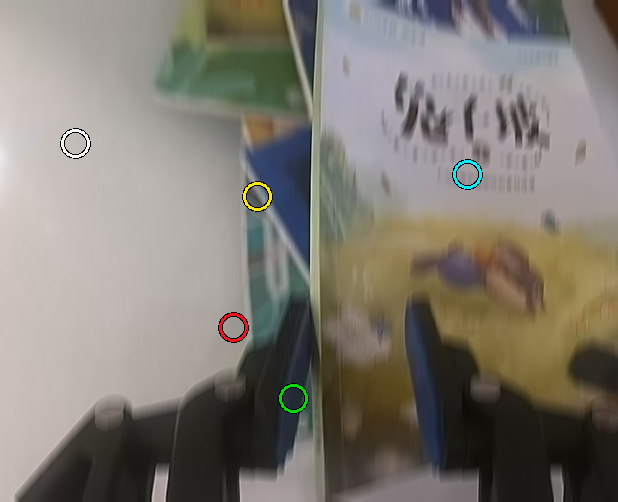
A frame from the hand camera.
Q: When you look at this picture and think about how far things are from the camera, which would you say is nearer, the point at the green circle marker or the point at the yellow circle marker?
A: The point at the green circle marker
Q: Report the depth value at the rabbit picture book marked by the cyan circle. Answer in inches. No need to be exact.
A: 8 inches
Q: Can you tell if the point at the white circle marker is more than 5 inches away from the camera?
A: Yes
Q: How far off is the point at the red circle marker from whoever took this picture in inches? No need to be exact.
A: 7 inches
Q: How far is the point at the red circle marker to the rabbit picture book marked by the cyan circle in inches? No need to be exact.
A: 6 inches
